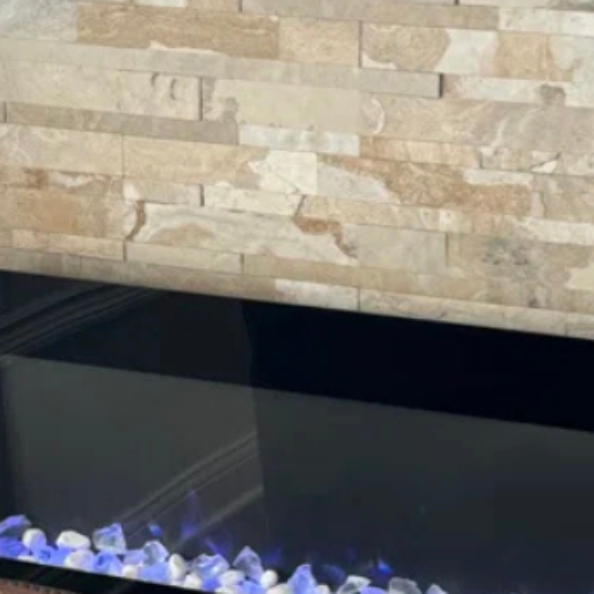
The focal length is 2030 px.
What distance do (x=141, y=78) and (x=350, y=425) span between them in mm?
519

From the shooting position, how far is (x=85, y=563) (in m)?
2.76

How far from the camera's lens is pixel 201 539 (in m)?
2.69

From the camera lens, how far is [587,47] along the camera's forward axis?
2370 millimetres

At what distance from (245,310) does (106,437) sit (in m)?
0.28

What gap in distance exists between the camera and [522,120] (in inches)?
95.5

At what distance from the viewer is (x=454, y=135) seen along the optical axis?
2.46m

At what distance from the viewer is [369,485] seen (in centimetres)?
257

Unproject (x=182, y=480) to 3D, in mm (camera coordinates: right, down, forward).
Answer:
(-150, 241, 2681)

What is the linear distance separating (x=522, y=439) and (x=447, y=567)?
204mm

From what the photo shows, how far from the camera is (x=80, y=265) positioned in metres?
2.72

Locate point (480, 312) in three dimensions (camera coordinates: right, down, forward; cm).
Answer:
(23, 2, 251)

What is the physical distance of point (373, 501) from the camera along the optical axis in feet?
8.42

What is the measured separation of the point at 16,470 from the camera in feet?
9.14

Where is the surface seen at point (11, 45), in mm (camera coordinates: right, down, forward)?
(-375, -330, 2682)

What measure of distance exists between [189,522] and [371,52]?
2.21 feet

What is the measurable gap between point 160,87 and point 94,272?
0.28m

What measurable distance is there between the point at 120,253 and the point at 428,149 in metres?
0.47
